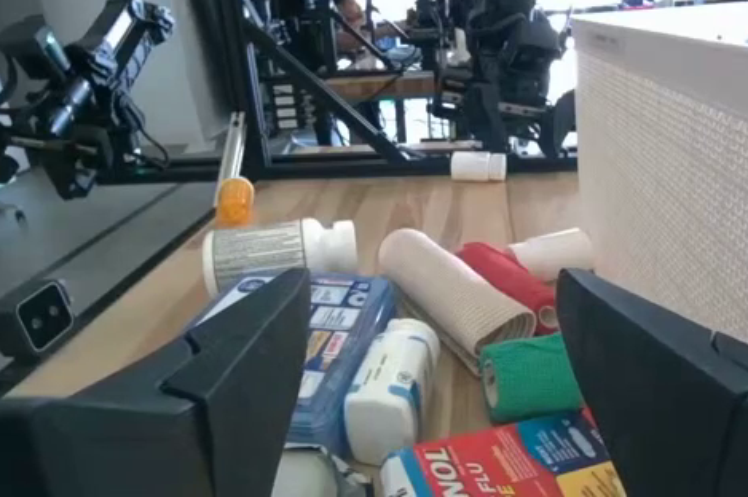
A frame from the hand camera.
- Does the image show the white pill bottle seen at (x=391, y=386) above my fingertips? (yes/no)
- no
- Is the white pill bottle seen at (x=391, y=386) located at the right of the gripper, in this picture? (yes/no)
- no
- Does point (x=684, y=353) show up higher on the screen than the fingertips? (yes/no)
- no
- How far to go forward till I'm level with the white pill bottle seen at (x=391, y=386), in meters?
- approximately 0.133m
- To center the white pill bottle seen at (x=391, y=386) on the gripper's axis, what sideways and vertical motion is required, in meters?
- 0.014m to the left, then 0.133m down
